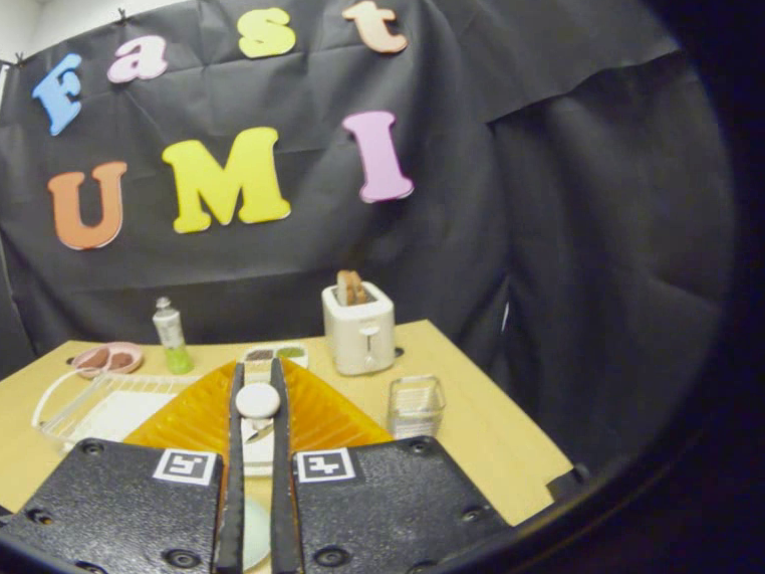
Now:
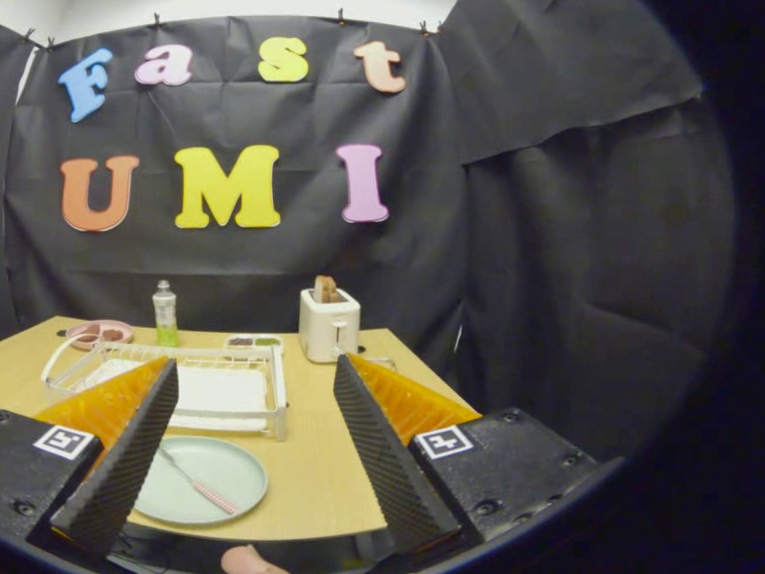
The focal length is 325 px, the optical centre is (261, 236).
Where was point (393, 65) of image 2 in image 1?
[388, 23]
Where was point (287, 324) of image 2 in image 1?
[315, 327]
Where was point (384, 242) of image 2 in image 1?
[411, 220]
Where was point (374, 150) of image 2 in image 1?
[386, 116]
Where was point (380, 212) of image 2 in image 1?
[404, 186]
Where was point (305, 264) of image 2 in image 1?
[326, 256]
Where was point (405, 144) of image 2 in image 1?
[418, 106]
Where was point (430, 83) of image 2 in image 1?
[432, 39]
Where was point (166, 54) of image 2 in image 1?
[137, 48]
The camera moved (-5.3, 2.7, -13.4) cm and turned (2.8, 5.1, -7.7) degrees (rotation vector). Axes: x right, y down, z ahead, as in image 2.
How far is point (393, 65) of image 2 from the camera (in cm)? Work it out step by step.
Match in image 1: (388, 23)
Lens distortion: too large to triangulate
Estimated depth ≈ 110.4 cm
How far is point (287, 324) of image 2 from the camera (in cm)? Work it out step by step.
Match in image 1: (315, 327)
Lens distortion: too large to triangulate
Estimated depth ≈ 106.0 cm
